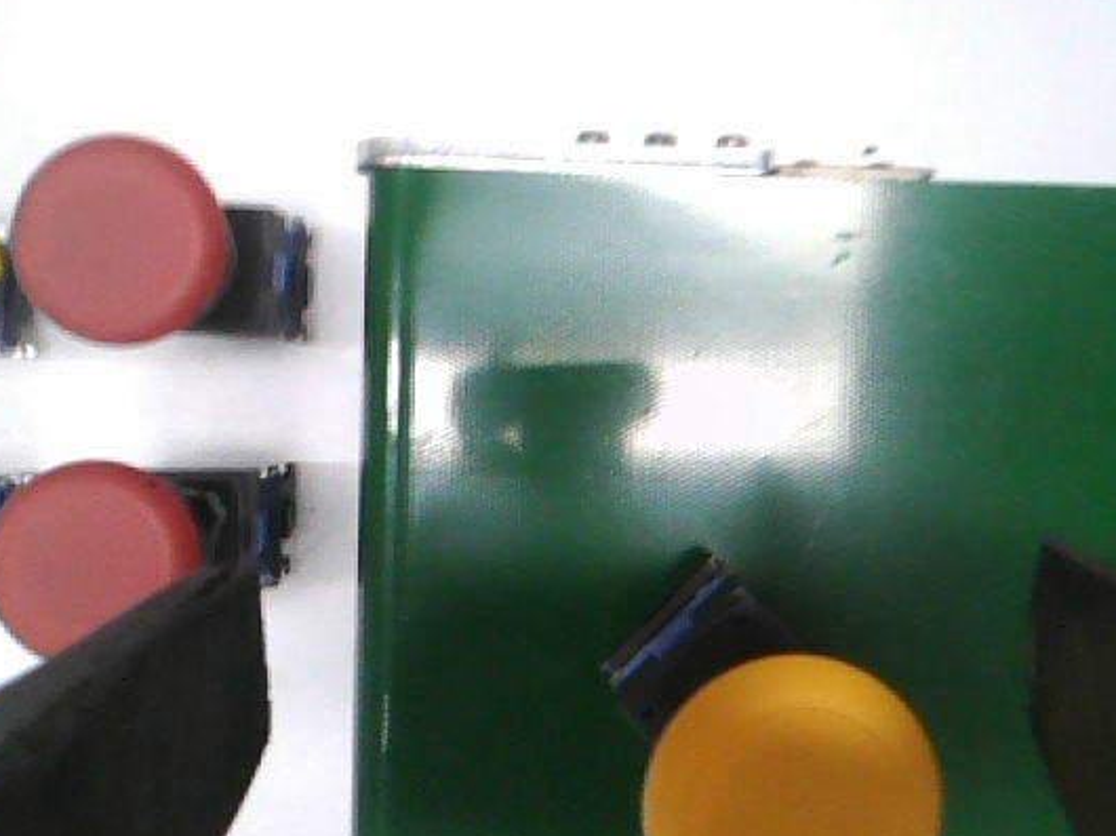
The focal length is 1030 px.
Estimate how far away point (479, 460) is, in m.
0.199
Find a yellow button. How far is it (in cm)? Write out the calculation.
Position in the image: (792, 788)
Endpoints: (643, 801), (940, 801)
Apparent span = 940 - 643 = 297 px
Actual span ≈ 4.0 cm
Distance = focal length * actual span / apparent span = 1030 * 4.0 / 297 = 13.9 cm
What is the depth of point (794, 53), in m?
0.271
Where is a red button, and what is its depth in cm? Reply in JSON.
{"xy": [89, 538], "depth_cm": 18.9}
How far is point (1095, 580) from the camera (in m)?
0.090
